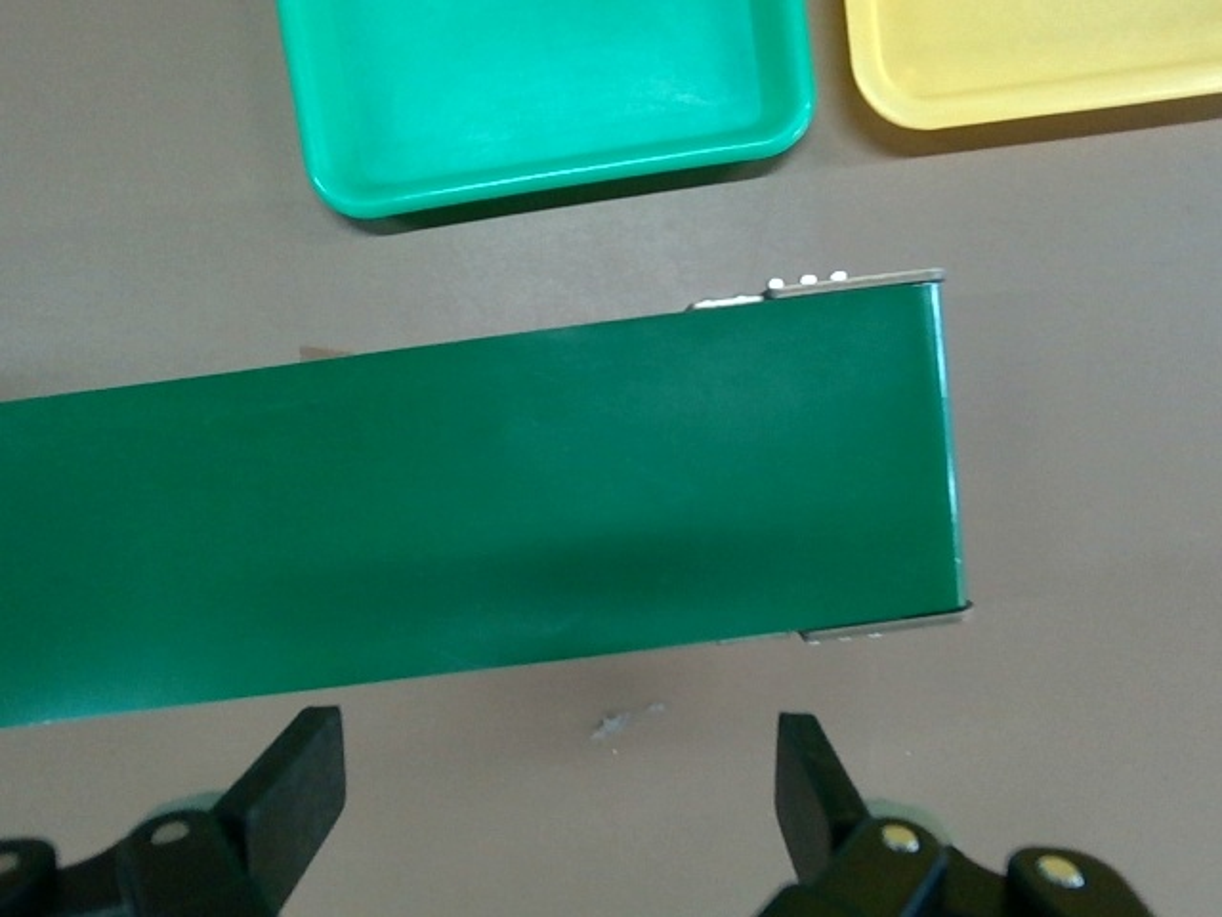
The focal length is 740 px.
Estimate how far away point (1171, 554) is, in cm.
40.4
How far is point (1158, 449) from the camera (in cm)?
39.8
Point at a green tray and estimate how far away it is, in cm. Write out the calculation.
Position in the image: (434, 104)
Endpoints: (296, 108), (812, 108)
Apparent size = 812 − 296 = 516 px
Actual size ≈ 25.3 cm
Distance from the camera = focal length × actual size ÷ apparent size = 740 × 25.3 ÷ 516 = 36.3 cm
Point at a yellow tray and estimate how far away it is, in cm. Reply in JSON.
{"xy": [936, 62], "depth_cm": 37.7}
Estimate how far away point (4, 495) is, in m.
0.332
